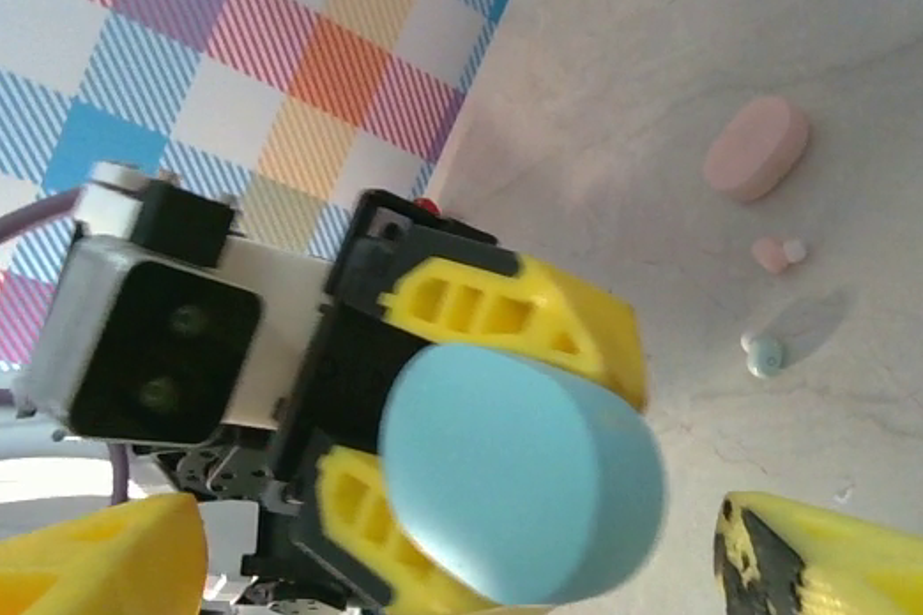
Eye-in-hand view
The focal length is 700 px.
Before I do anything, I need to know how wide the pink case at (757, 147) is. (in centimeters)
5.9 centimeters
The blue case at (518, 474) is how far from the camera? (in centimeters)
11.7 centimeters
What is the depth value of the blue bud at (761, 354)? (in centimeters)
35.0 centimeters
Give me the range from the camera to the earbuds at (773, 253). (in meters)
0.364 meters
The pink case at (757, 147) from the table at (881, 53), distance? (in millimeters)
77 millimeters
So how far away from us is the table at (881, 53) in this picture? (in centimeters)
36.2 centimeters
